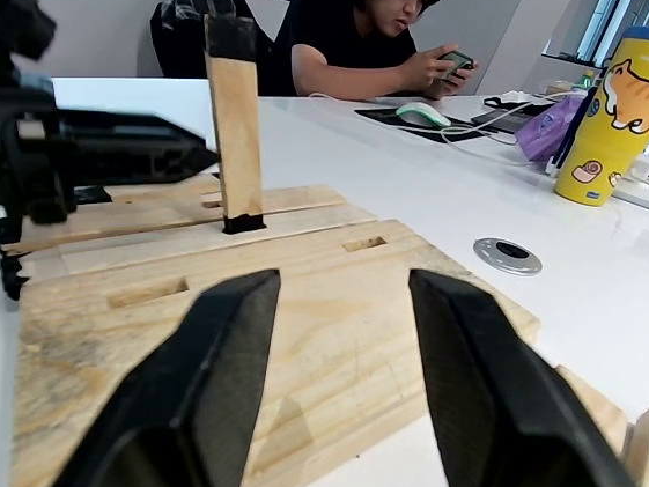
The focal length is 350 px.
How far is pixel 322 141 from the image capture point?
55.0 cm

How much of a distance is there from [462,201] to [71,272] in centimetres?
38.4

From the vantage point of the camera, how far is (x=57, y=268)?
188 millimetres

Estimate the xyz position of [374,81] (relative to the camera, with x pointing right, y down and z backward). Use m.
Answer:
(0.124, -0.398, -0.896)

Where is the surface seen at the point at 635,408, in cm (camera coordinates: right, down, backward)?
(17.3, 9.2, -18.3)

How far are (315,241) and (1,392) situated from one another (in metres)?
0.176

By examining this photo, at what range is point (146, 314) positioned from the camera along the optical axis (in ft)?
0.537

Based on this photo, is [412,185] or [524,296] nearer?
[524,296]

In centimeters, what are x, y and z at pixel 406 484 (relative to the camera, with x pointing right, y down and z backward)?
(3.3, 9.7, -13.5)

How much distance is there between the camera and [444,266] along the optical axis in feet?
0.777

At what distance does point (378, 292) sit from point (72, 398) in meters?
0.148

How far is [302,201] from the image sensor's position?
30.7 cm

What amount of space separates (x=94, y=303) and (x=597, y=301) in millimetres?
344

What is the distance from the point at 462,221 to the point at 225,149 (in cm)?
25.9

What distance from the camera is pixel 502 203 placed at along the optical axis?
1.437ft

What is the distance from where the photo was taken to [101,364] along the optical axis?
0.450 ft

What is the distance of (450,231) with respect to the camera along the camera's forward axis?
13.49 inches

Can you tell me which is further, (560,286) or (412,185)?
(412,185)

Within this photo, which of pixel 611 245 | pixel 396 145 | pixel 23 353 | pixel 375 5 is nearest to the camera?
pixel 23 353

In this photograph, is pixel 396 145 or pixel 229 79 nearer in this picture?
pixel 229 79

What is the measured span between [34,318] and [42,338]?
14 millimetres

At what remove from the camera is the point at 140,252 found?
0.684 feet

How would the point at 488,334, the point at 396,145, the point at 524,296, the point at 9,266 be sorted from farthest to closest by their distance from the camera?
1. the point at 396,145
2. the point at 524,296
3. the point at 9,266
4. the point at 488,334
